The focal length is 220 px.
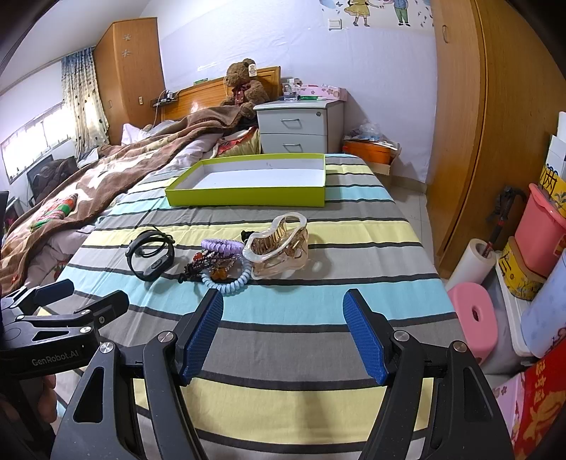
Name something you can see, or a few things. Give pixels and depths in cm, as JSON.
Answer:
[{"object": "wristband", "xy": [150, 258], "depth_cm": 25.9}]

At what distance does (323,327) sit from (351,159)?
0.409m

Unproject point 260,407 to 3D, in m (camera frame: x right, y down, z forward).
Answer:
(-0.015, 0.123, 0.121)

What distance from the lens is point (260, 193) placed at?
313mm

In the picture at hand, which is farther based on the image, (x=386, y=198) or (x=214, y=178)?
(x=214, y=178)

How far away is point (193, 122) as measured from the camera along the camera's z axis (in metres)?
1.153

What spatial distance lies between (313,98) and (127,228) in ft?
3.958

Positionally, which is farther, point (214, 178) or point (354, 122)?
point (354, 122)

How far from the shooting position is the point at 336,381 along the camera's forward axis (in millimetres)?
133

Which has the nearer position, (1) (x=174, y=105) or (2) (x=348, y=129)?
(2) (x=348, y=129)

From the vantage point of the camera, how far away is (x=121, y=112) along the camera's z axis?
1512 millimetres

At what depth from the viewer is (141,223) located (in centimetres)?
33.1

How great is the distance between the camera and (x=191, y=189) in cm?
32.9

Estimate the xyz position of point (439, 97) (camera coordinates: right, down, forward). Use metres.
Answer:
(0.891, -0.790, 0.785)

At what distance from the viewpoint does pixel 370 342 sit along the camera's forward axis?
75 millimetres

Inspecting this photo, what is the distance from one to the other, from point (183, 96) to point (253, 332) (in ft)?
7.322

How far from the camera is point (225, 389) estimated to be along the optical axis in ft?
0.437

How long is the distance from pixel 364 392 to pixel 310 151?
1.106 m
